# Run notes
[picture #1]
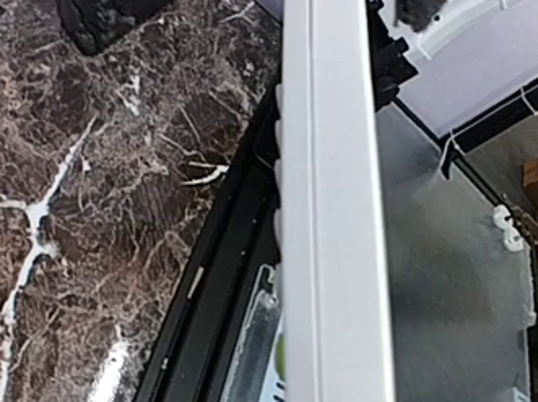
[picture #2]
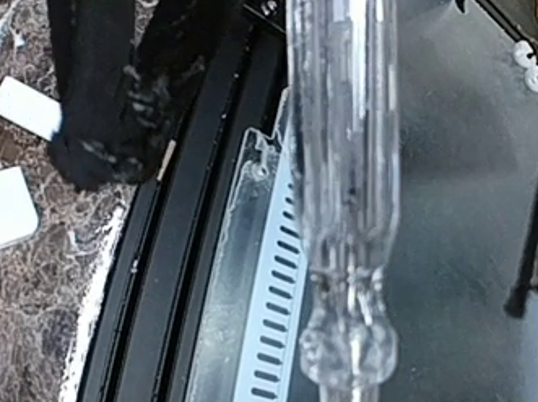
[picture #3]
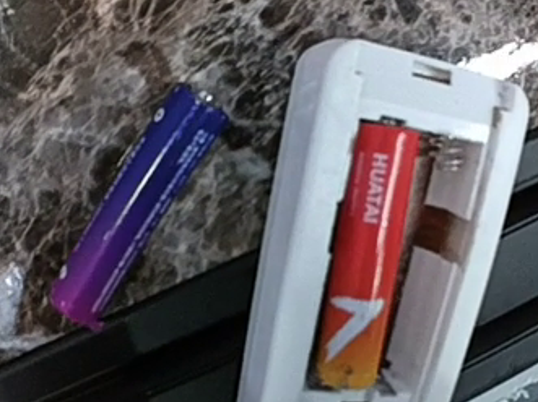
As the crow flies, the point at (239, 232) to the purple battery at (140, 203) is 0.021 m.
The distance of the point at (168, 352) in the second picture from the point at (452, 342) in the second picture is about 0.259 m.
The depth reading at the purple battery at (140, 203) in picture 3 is 0.086 m.
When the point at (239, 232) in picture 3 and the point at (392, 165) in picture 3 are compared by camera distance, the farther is the point at (239, 232) in picture 3.
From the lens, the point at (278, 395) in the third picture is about 0.085 m away.
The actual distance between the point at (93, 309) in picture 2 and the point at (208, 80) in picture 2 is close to 0.173 m.
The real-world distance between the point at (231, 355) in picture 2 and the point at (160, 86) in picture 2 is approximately 0.259 m.
